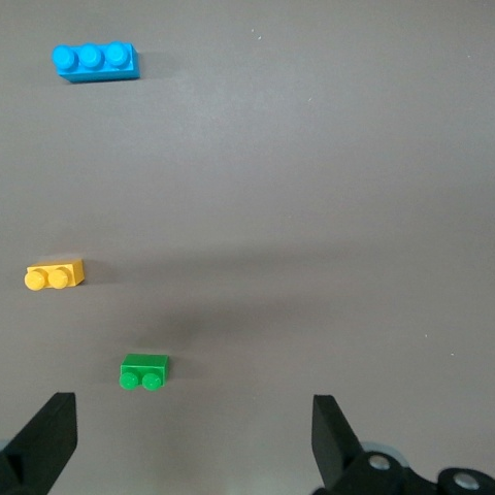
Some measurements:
lateral correction for the block located at (91, 62): left
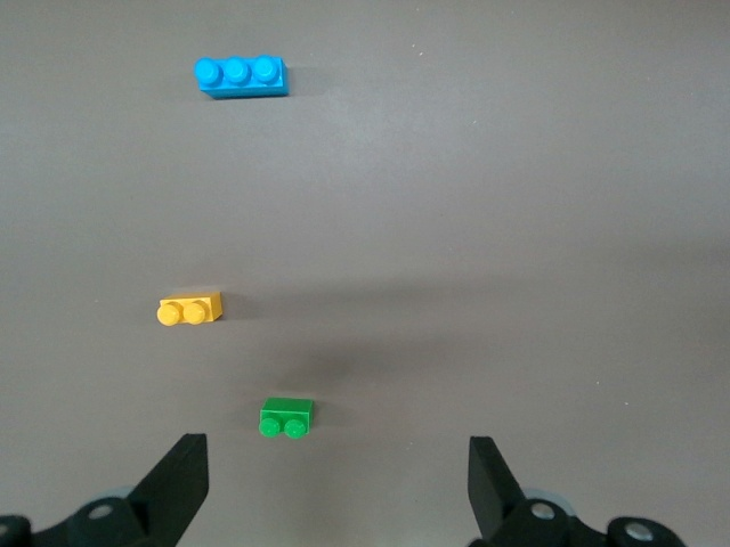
lateral correction for the green two-stud brick: left
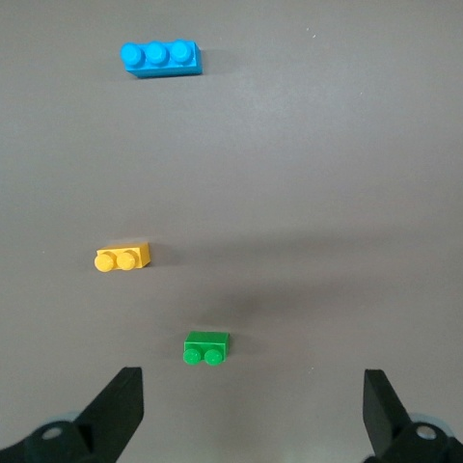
lateral correction for the yellow block: left
